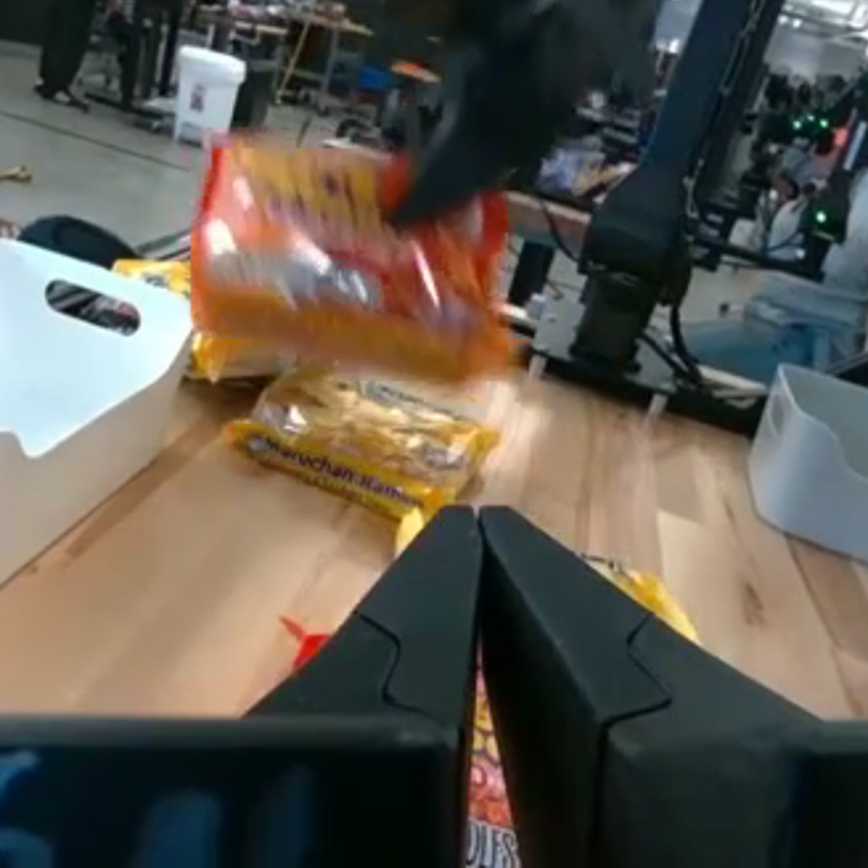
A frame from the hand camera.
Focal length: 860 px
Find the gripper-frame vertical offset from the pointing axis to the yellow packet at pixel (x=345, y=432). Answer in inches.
down 5.3

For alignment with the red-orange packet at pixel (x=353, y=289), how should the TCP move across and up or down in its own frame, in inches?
left 1.3 and down 1.0

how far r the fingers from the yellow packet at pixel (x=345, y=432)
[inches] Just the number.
15.5

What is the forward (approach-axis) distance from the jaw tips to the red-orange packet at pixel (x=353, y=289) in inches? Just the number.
10.3

